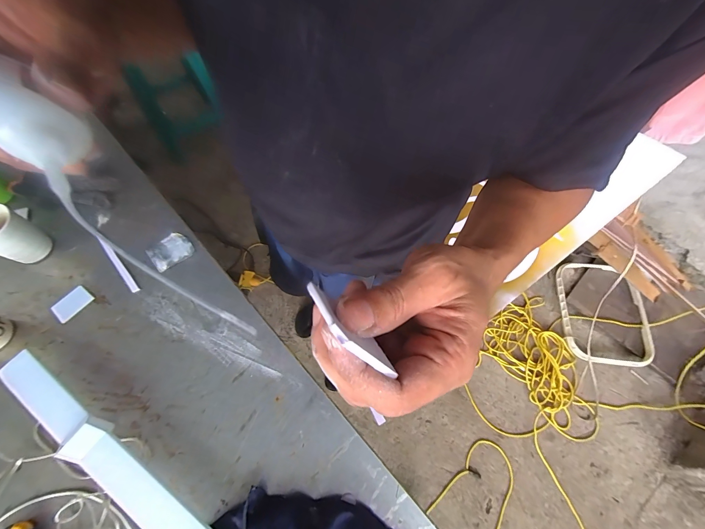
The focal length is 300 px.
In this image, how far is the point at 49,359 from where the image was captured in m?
0.476

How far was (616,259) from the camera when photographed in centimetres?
108.1

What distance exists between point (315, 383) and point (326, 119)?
38.5cm

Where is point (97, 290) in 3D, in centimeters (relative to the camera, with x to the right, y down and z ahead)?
(-45.6, 4.6, 54.2)

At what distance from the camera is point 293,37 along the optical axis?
20.3 cm

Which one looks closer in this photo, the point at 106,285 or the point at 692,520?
the point at 106,285

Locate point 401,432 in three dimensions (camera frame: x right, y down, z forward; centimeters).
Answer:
(18.3, 63.2, 114.1)

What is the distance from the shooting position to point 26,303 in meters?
0.514

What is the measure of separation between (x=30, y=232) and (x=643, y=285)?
6.063 ft

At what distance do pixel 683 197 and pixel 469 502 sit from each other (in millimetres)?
1408

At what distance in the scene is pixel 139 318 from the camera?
514 millimetres

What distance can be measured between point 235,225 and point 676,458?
202.0cm

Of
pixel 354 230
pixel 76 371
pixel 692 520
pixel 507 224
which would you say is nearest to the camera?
pixel 507 224

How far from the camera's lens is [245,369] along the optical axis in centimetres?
48.3

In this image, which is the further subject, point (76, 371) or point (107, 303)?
point (107, 303)

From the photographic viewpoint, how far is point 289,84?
229 millimetres

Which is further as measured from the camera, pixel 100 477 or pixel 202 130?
pixel 202 130

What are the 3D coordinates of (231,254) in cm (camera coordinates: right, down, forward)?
(-56.2, -4.6, 140.9)

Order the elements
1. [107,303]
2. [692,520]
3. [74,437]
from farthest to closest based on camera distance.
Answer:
[692,520], [107,303], [74,437]

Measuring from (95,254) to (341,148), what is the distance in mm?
576

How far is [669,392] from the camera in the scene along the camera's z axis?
1240mm

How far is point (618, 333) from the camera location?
135.2cm

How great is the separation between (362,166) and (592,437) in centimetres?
147.9
